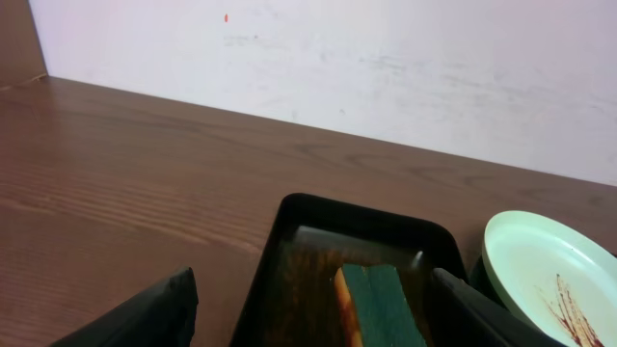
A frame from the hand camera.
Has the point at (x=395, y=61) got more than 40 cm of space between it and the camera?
yes
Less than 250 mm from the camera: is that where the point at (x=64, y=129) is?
no
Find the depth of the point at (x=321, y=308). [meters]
0.272 m
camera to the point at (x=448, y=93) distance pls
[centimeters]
54.9 cm
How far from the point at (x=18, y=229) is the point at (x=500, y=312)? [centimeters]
38.7 cm
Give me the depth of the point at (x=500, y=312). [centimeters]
6.7 cm
